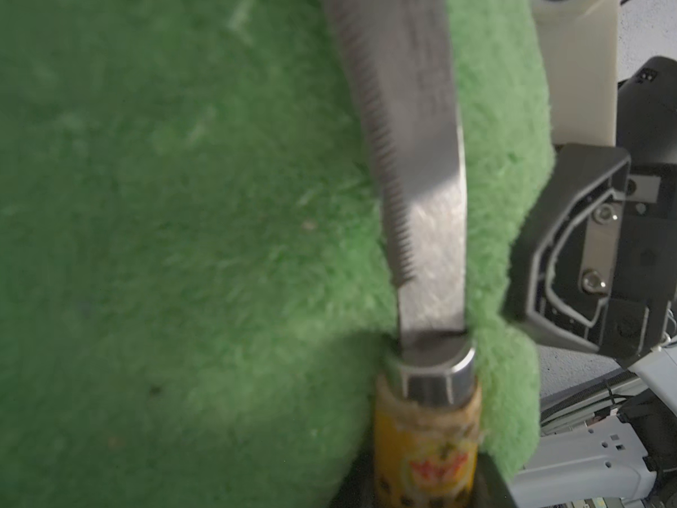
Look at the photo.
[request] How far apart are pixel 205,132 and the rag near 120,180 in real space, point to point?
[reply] Roughly 1.2 centimetres in a straight line.
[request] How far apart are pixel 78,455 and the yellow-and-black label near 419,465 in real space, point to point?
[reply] Roughly 5.6 centimetres in a straight line.
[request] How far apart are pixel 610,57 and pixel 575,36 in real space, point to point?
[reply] Roughly 1.3 centimetres in a straight line.
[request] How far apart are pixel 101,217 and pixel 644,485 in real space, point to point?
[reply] Roughly 46.3 centimetres in a straight line.
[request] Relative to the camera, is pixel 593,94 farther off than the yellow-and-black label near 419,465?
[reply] Yes.
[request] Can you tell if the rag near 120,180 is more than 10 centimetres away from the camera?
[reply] No.
